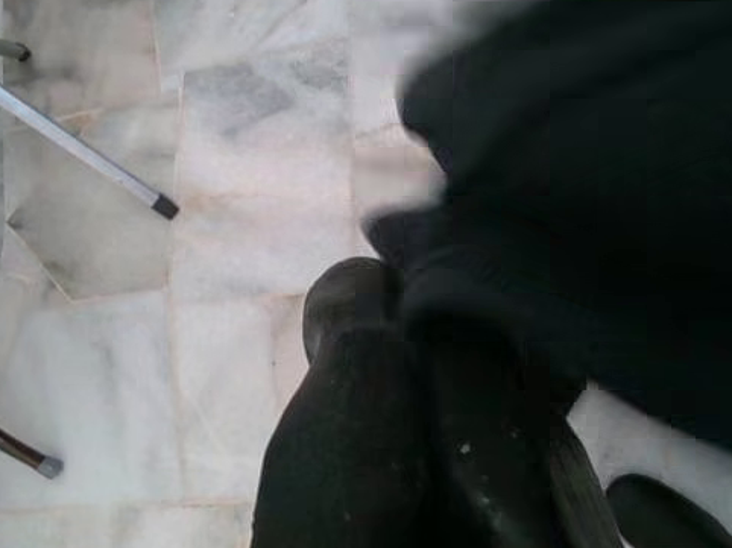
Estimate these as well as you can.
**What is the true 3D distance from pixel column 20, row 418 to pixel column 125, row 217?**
They're about 323 millimeters apart.

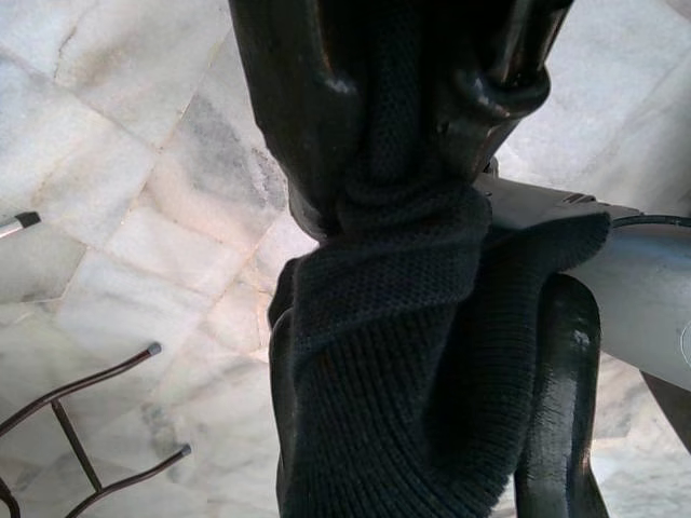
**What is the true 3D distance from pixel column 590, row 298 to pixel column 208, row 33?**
They're about 779 millimeters apart.

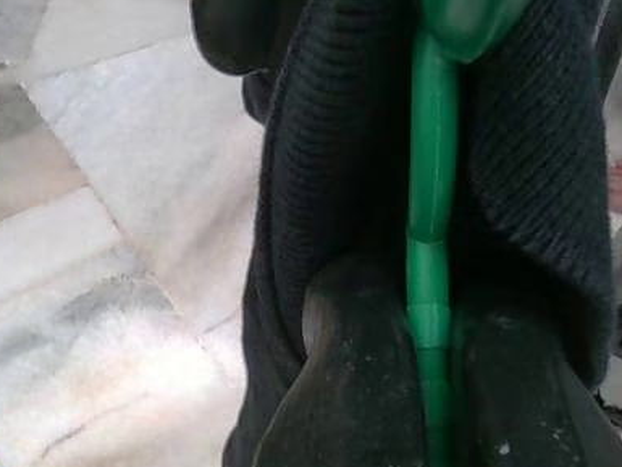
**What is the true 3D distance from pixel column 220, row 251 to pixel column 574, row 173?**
They're about 849 millimeters apart.

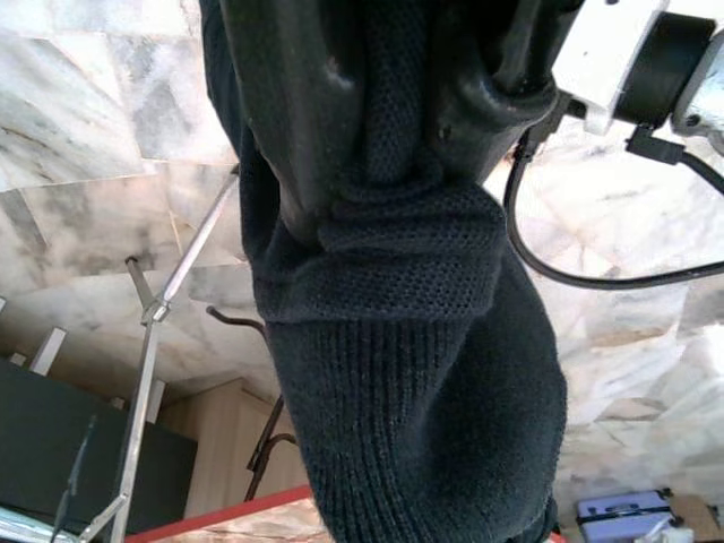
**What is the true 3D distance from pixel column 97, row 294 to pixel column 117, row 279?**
They're about 100 millimeters apart.

